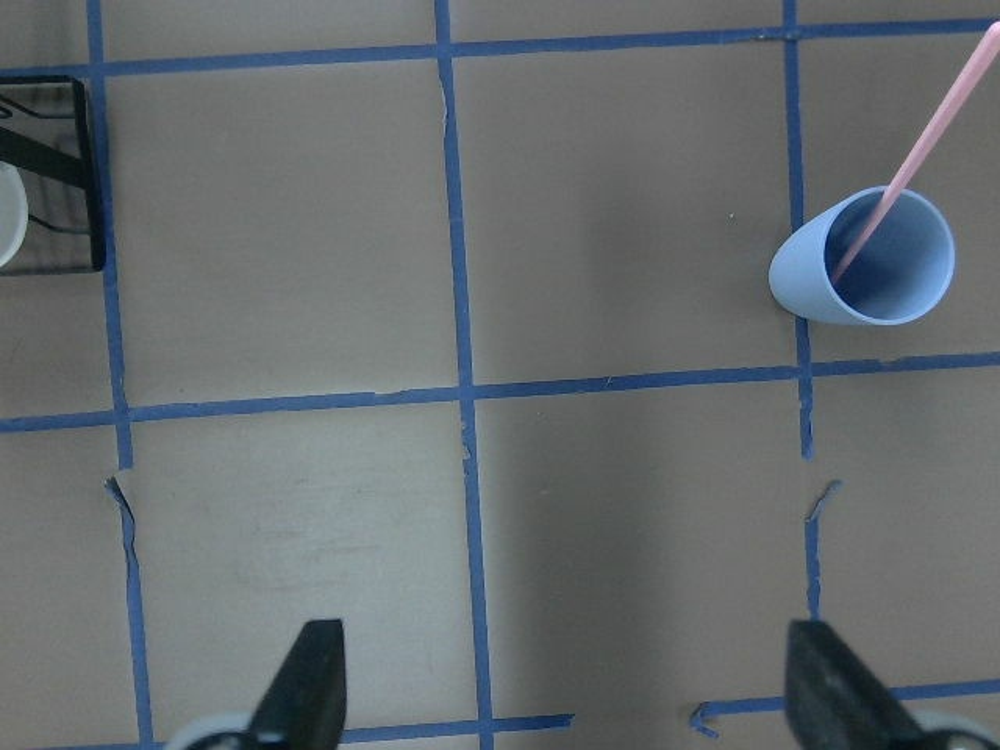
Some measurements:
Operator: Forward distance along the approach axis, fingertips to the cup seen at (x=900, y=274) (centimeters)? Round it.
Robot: Close to 31 cm.
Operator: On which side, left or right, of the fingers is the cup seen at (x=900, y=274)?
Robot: Looks like right.
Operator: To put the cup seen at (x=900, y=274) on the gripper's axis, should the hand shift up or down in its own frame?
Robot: Move up.
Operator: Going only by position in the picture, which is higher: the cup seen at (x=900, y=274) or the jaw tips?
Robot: The cup seen at (x=900, y=274) is higher in the picture.
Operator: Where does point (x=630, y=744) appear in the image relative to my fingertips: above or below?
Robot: In the image, point (x=630, y=744) is below the fingertips.
